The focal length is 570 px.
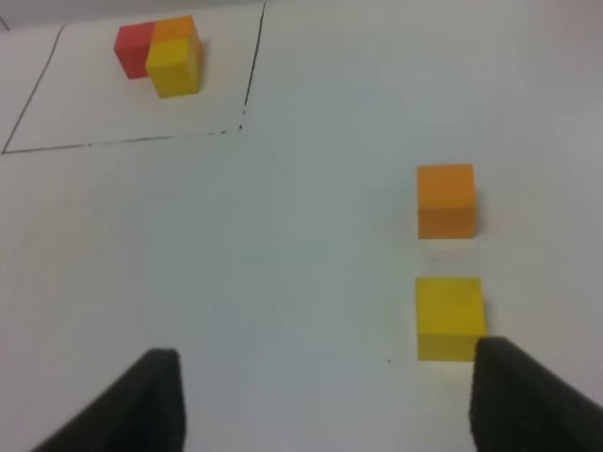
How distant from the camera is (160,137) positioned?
1.835 ft

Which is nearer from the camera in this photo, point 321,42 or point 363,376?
point 363,376

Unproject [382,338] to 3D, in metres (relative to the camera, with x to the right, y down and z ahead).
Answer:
(0.054, 0.076, 0.392)

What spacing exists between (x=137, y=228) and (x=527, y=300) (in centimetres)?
31.2

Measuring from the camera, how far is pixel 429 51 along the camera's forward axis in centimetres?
58.7

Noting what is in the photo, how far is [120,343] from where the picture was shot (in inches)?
16.52

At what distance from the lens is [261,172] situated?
510 millimetres

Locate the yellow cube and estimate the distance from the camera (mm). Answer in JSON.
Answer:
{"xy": [451, 317], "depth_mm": 352}

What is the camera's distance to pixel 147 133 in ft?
1.86

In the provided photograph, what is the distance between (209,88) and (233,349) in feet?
1.00

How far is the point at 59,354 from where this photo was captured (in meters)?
0.42

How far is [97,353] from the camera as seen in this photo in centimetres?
41.6

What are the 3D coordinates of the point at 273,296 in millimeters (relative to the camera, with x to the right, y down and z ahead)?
(-22, 52, 427)

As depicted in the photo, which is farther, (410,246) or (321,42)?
(321,42)

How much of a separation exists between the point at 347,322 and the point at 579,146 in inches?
9.80

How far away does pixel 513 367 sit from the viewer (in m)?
0.11

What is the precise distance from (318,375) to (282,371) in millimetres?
25

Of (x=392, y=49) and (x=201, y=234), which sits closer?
(x=201, y=234)
